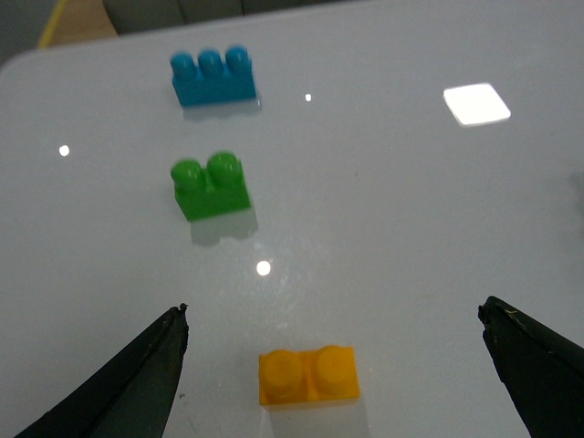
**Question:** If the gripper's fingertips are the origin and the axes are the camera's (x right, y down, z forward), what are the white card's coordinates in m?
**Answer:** (0.207, -0.162, 0.322)

